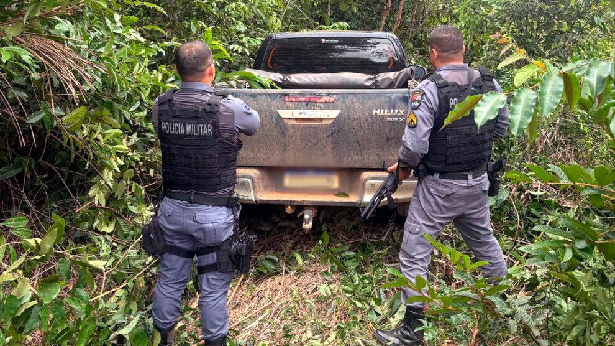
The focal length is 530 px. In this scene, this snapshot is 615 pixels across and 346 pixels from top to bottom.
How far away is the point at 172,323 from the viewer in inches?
122

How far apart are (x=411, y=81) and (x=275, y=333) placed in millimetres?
2326

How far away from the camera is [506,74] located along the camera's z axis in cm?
569

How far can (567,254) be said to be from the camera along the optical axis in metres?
2.22

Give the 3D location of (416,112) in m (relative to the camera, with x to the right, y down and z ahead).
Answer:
(0.64, -0.36, 3.14)

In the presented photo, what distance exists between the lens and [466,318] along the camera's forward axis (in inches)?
104

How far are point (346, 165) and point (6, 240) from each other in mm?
2209

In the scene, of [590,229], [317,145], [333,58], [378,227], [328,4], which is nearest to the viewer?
[590,229]

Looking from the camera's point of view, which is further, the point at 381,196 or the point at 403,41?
the point at 403,41

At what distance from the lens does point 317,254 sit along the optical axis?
428 centimetres

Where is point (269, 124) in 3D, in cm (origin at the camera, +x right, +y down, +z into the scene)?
(-28, -35, 388)

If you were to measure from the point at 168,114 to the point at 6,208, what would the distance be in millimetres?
1389

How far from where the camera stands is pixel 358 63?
5.50 metres

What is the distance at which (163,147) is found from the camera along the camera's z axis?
310cm

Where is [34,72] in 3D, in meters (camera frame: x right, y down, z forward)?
(-1.51, -0.56, 2.96)

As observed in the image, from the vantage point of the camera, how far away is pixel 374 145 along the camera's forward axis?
12.5ft

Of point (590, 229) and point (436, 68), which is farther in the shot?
point (436, 68)

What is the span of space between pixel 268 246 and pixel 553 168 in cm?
271

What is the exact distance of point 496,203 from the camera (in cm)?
437

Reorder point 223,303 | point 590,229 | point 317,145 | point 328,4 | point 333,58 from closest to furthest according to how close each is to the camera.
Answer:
1. point 590,229
2. point 223,303
3. point 317,145
4. point 333,58
5. point 328,4

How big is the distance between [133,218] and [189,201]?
84cm

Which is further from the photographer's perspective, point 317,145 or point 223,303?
point 317,145

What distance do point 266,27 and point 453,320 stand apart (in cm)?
506
